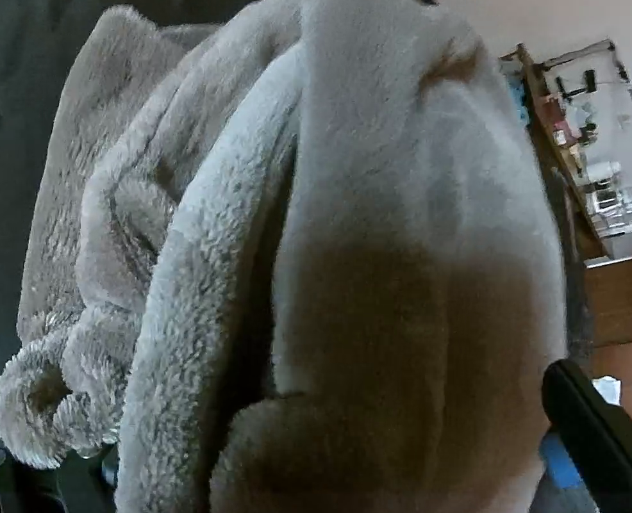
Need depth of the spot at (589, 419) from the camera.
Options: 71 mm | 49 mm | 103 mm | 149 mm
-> 71 mm
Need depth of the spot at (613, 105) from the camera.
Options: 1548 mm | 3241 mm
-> 1548 mm
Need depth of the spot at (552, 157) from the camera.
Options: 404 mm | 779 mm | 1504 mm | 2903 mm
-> 1504 mm
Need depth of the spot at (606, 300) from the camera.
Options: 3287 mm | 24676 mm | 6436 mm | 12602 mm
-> 3287 mm
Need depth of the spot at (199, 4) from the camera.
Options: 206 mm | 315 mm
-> 206 mm
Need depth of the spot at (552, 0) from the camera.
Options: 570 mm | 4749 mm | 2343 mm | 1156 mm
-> 1156 mm
